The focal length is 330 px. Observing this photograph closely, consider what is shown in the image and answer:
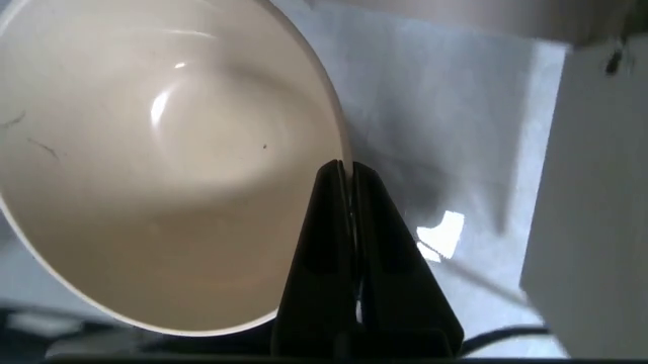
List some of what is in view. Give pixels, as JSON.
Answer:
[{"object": "bowl", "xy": [173, 152]}]

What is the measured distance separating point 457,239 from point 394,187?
0.190 meters

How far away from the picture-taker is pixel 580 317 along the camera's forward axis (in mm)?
431

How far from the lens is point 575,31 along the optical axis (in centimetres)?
48.0

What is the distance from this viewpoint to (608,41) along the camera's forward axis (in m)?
0.420

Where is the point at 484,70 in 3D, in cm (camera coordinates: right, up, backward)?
(29.4, 20.2, -59.7)

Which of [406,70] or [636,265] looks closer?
[636,265]

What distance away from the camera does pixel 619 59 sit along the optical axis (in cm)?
39.5

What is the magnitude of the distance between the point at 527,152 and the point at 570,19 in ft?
0.796

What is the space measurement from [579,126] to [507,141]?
0.581ft

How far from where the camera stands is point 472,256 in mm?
751

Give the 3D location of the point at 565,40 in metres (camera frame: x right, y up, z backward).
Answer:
(0.366, 0.212, -0.493)

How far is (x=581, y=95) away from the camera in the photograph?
0.459 meters

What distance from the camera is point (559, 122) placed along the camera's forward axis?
50.6 cm

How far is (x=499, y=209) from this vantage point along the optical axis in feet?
2.265

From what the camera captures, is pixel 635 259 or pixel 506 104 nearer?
pixel 635 259

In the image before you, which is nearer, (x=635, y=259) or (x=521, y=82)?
(x=635, y=259)

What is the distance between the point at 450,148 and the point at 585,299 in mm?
337
